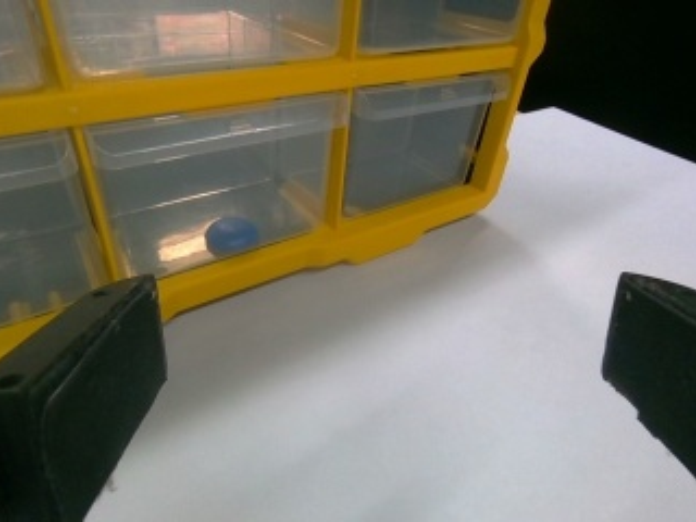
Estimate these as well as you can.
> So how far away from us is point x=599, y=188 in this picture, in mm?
Maybe 416 millimetres.
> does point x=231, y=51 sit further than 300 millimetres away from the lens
No
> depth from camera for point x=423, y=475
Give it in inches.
About 7.5 inches from the camera.
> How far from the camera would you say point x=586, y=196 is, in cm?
40.1 centimetres.
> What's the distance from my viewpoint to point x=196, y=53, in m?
0.185 metres, roughly.
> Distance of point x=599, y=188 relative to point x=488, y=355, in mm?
About 252 millimetres, straight-line.
